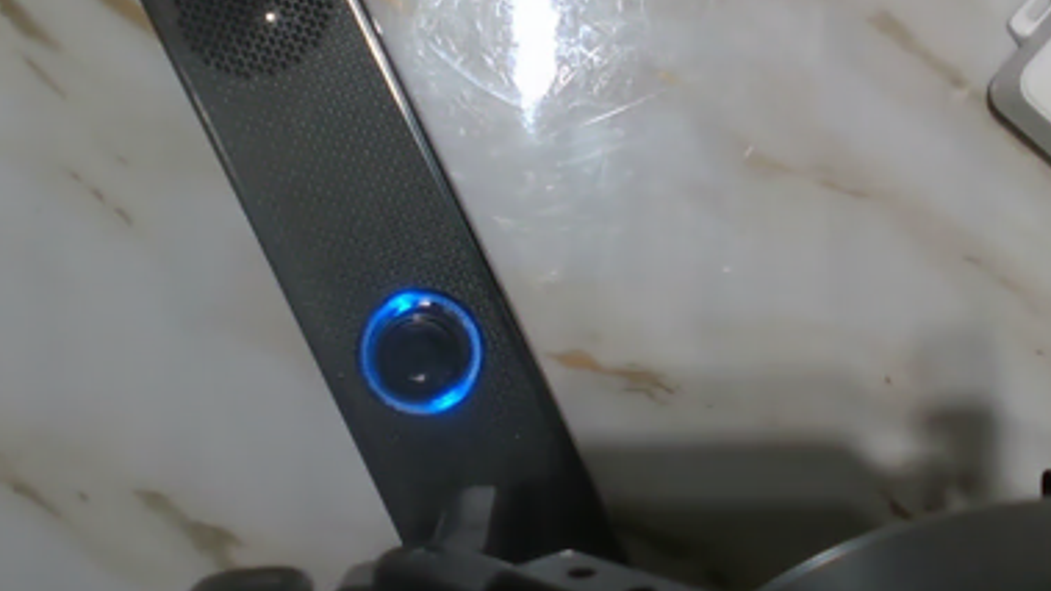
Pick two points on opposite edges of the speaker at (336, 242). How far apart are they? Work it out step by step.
Physical size ~ 5.8 cm
Opposite edges: (275, 272), (449, 187)
Apparent size = sqrt((449 - 275)**2 + (272 - 187)**2) = 194 px
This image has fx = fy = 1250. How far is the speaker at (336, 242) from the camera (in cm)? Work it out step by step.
Distance = focal length * physical size / apparent size = 1250 * 5.8 / 194 = 37.4 cm
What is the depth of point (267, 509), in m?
0.430
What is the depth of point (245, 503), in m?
0.430
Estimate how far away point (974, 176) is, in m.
0.427
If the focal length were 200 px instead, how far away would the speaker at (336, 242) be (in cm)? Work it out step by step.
Distance = focal length * physical size / apparent size = 200 * 5.8 / 194 = 6.0 cm
